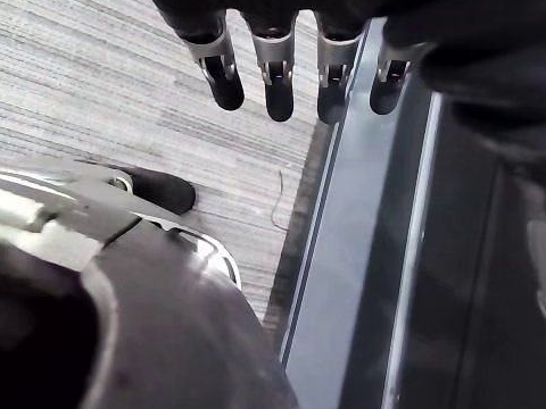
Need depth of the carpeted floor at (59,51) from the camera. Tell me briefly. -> About 544 mm from the camera.
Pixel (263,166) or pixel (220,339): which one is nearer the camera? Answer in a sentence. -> Pixel (220,339) is the nearer one.
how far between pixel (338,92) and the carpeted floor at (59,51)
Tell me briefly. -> Just about 547 mm.
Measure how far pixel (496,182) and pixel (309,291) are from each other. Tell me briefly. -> Somewhere around 405 mm.
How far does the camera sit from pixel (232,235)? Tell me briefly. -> Roughly 604 mm.
